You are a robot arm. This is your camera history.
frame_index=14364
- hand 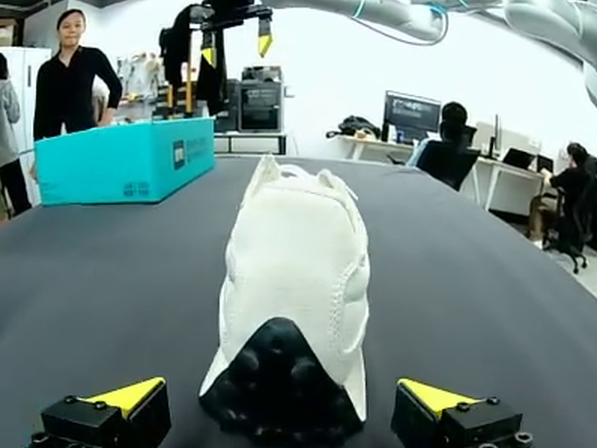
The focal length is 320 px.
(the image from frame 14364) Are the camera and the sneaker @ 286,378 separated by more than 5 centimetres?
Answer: yes
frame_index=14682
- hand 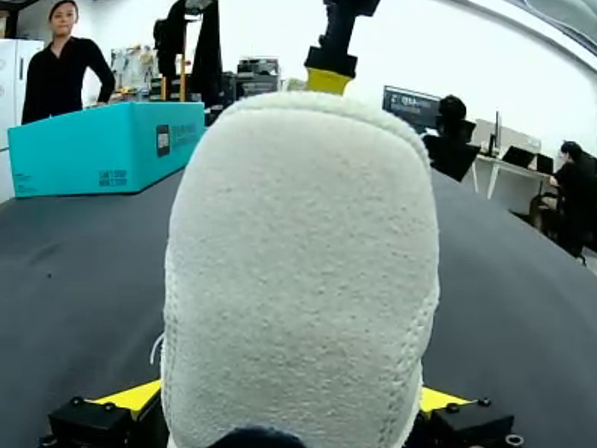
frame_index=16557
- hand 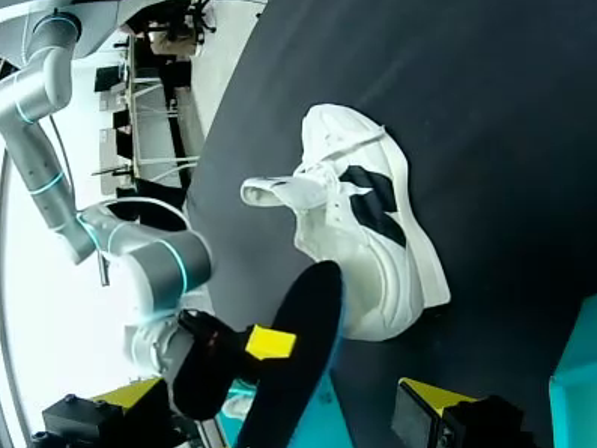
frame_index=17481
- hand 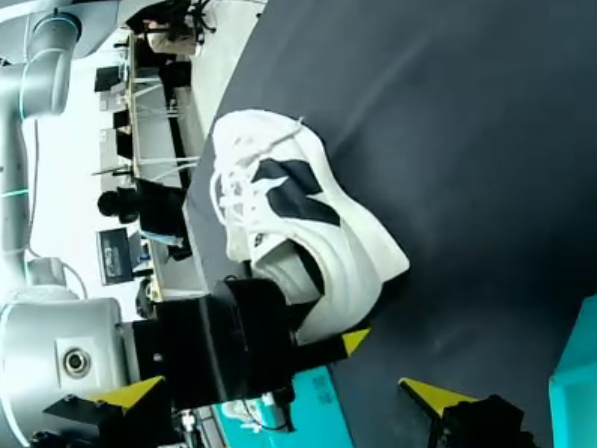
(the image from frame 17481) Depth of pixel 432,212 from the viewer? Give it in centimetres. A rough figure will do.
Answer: around 32 centimetres
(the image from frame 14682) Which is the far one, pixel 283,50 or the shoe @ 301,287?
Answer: pixel 283,50
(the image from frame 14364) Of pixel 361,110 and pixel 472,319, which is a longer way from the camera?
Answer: pixel 361,110
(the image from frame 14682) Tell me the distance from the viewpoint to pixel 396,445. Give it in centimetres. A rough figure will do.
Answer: around 6 centimetres
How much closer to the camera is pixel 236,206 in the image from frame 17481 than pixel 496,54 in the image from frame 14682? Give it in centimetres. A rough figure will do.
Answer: 236 centimetres
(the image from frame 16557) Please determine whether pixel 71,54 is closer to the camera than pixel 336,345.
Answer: no
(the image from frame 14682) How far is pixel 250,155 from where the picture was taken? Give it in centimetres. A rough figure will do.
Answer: around 6 centimetres
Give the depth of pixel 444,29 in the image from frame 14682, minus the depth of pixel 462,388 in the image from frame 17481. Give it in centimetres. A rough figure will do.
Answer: 237 centimetres
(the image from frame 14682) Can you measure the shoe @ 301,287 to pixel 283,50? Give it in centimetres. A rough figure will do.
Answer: around 320 centimetres
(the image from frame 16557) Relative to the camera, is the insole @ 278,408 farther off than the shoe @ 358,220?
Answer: no
